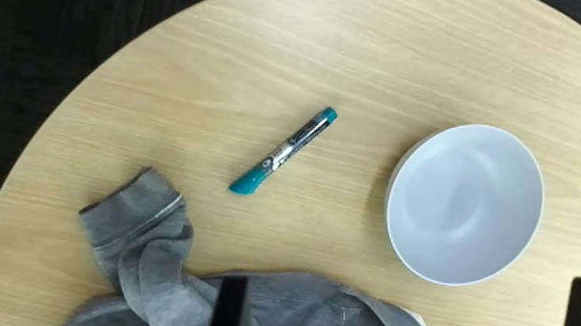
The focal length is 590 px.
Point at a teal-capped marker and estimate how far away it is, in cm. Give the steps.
Position in the image: (257, 173)
Edge pixels: (236, 192), (335, 112)
Size in pixels = √((335 - 236)² + (192 - 112)²) = 127 px
Physical size ≈ 13.1 cm
Distance = focal length · physical size / size in pixels = 590 · 13.1 / 127 = 60.9 cm
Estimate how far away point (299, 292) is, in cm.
65.2
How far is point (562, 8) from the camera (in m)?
1.340
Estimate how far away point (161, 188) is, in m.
0.584
